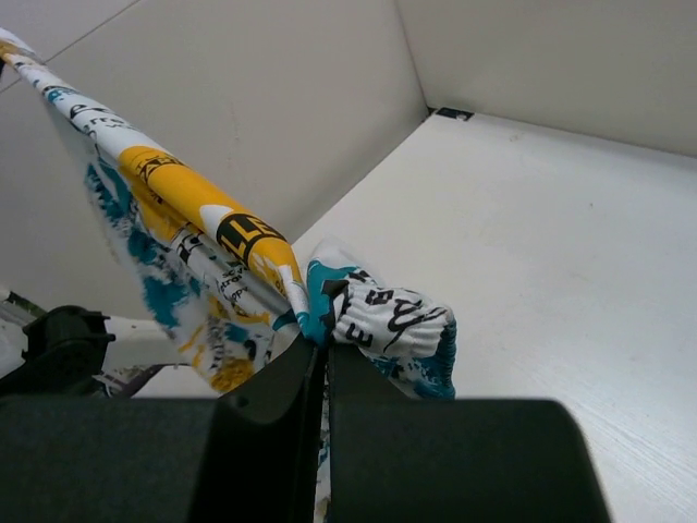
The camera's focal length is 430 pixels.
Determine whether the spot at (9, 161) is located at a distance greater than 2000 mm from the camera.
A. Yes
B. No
B. No

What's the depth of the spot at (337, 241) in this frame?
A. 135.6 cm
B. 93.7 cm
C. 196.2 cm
B. 93.7 cm

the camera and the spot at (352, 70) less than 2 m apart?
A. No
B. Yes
B. Yes

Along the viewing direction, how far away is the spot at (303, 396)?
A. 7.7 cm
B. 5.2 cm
A. 7.7 cm

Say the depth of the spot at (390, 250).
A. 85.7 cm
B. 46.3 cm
A. 85.7 cm

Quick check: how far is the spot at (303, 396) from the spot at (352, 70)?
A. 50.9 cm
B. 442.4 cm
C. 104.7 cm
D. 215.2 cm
C. 104.7 cm

